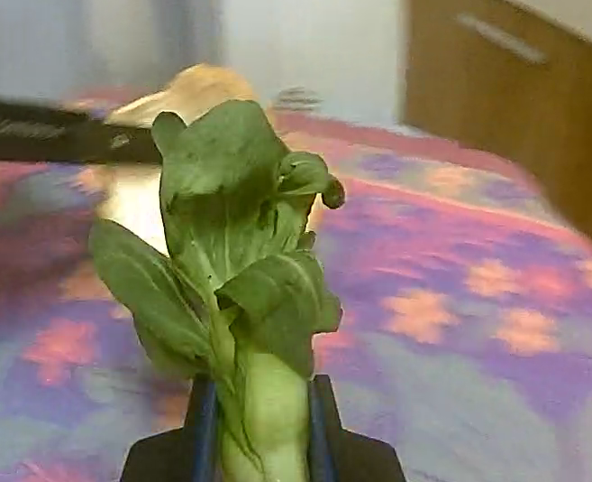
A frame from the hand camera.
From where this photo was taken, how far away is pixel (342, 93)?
78.0 cm
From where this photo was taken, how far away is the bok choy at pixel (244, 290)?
11.1 cm
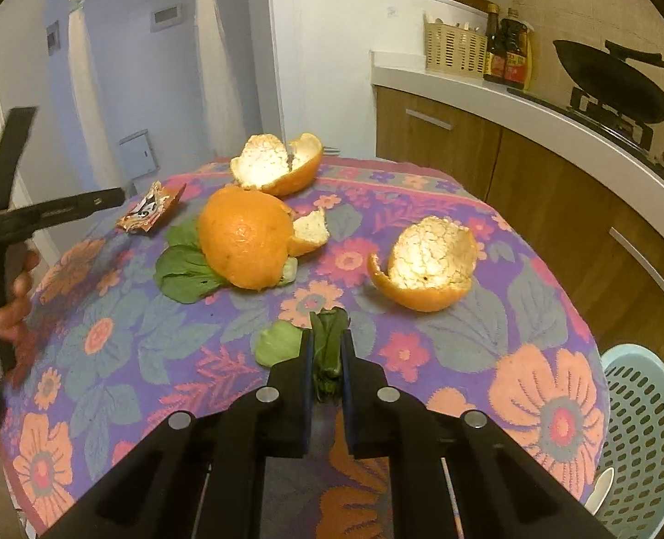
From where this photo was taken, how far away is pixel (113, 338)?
17.0 cm
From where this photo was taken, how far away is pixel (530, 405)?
11.8 cm
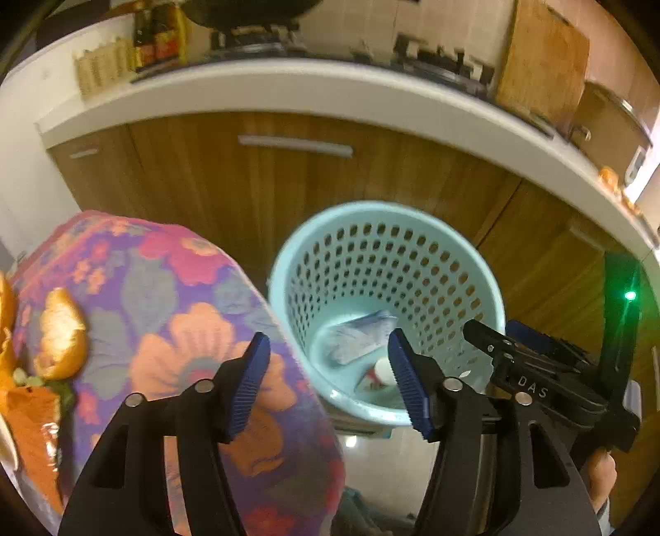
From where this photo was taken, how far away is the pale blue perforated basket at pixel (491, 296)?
26.8 cm
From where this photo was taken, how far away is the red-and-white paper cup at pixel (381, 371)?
37.8 cm
